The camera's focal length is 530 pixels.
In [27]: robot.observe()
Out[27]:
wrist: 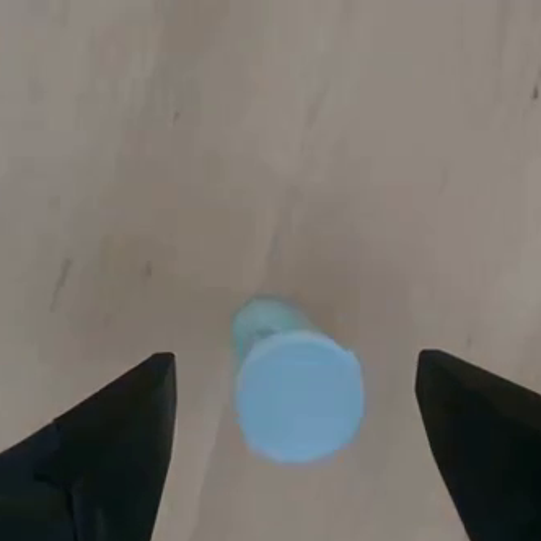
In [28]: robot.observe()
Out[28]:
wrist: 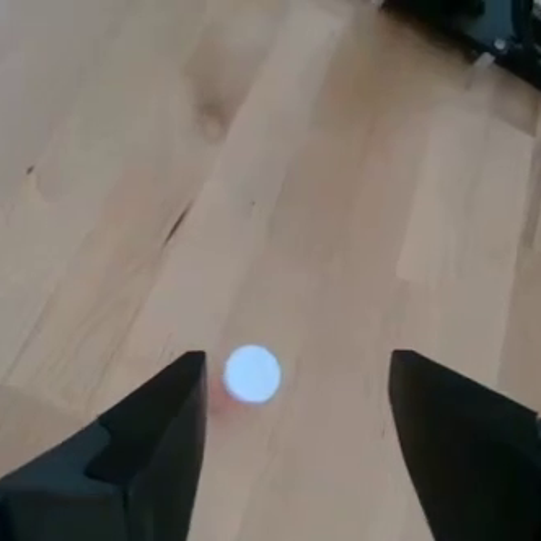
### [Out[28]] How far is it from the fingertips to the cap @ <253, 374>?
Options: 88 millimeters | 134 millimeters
134 millimeters

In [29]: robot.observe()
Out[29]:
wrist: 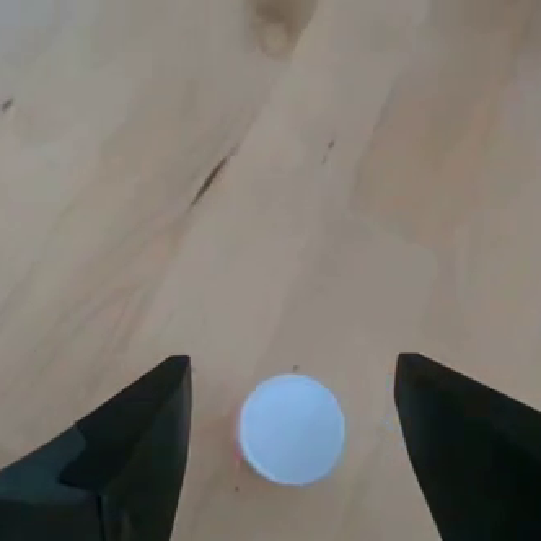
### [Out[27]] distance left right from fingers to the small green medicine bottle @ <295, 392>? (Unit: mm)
left 3 millimeters

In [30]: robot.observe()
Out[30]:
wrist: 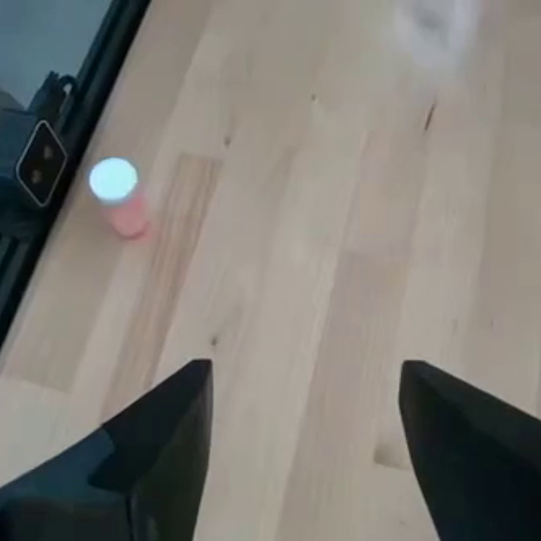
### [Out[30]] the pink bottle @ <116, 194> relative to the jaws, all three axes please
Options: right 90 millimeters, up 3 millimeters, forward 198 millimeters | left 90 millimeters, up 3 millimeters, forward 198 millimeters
left 90 millimeters, up 3 millimeters, forward 198 millimeters

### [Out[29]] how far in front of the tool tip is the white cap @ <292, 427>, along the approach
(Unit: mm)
12 millimeters

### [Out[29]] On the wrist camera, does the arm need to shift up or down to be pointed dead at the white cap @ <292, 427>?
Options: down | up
down

